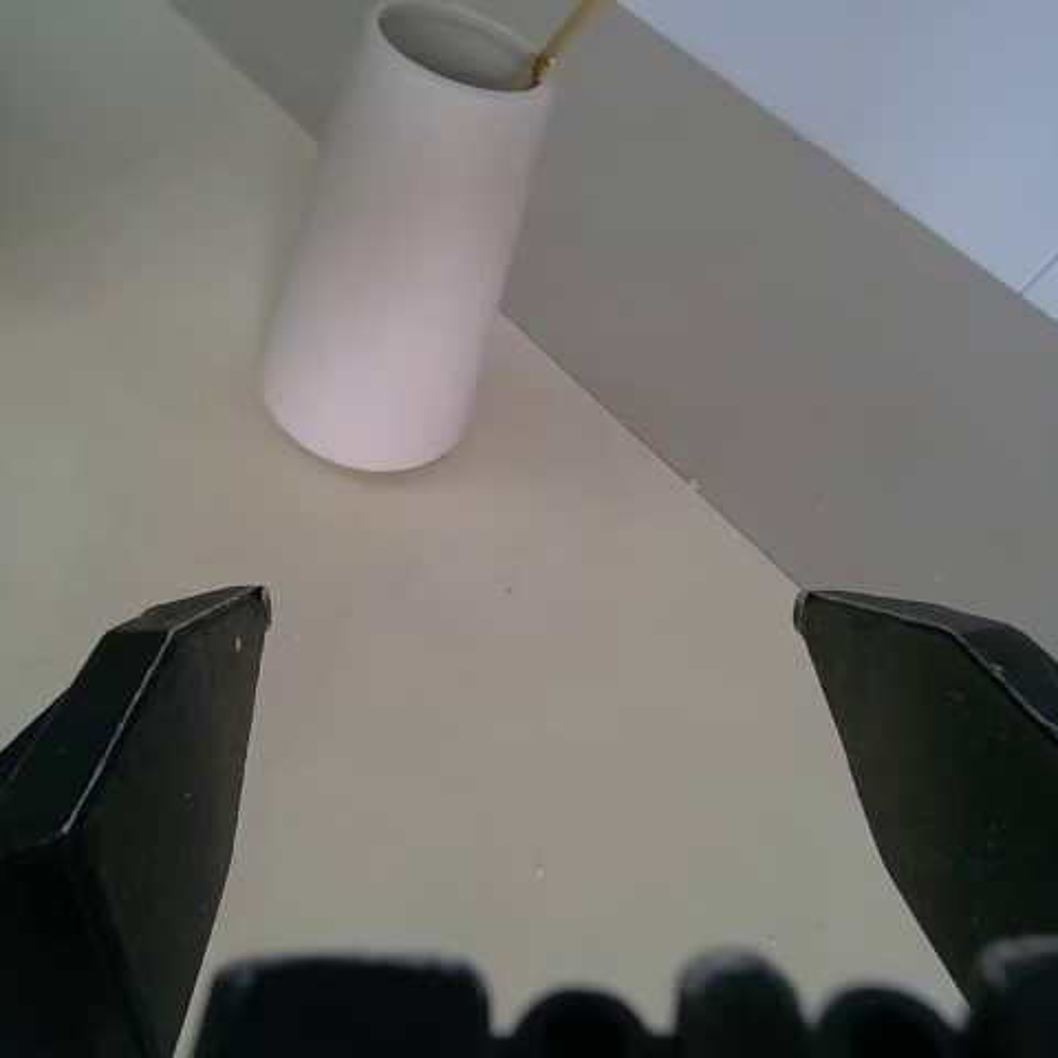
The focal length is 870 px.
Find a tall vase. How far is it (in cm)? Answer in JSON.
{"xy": [400, 245], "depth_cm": 26.3}
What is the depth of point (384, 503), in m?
0.333
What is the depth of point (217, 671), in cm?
8.6
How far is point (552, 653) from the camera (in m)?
0.314
